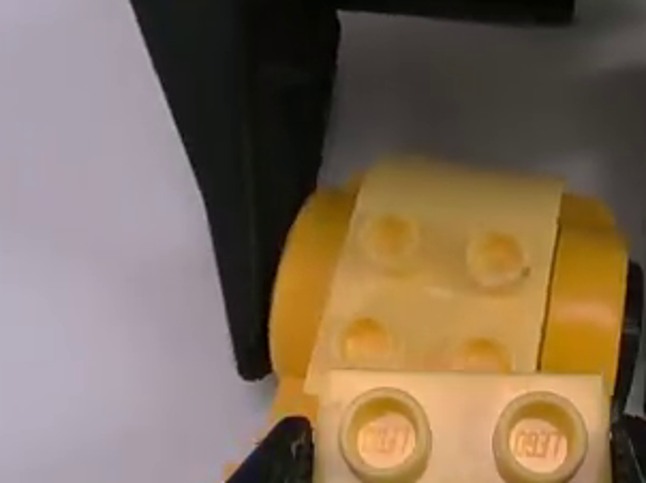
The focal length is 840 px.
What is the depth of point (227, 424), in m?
0.15
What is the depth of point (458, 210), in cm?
12.8
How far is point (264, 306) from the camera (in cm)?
14.2
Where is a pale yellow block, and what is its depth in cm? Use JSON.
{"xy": [445, 261], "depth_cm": 12.4}
